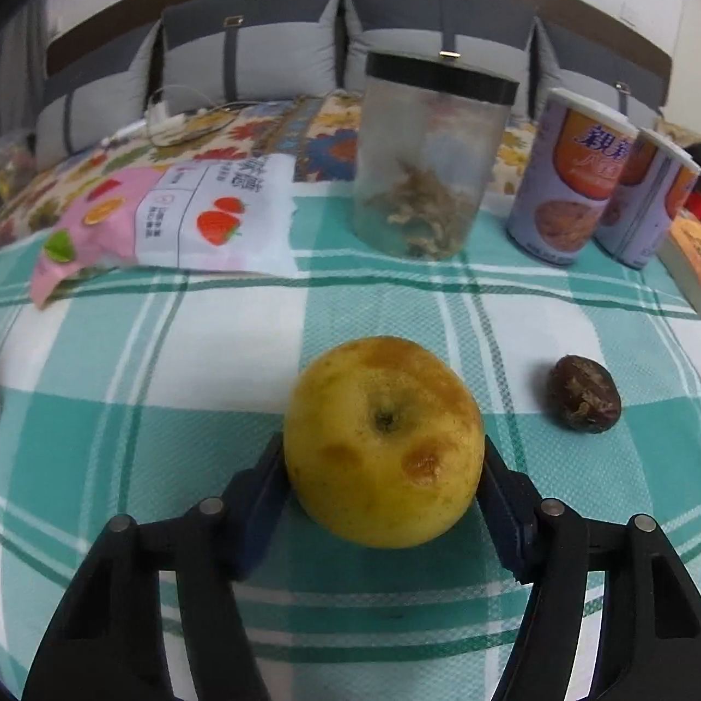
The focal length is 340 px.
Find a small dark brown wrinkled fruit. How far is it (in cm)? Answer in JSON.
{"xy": [585, 400], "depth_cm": 12.6}
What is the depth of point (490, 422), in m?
0.140
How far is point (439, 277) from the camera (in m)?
0.192
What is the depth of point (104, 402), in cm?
12.8
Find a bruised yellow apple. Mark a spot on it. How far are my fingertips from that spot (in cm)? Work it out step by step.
Where the fingertips would meet: at (379, 441), depth: about 13.1 cm
Bruised yellow apple: at (385, 445), depth: about 8.2 cm
Ahead = object depth - fingertip depth = 8.2 - 13.1 = -4.9 cm
Right of the fingertips: about 0.1 cm
Down from the fingertips: about -1.2 cm
Straight-line distance = sqrt(ahead^2 + right^2 + down^2) = sqrt((-4.9)^2 + 0.1^2 + (-1.2)^2) = 5.0 cm
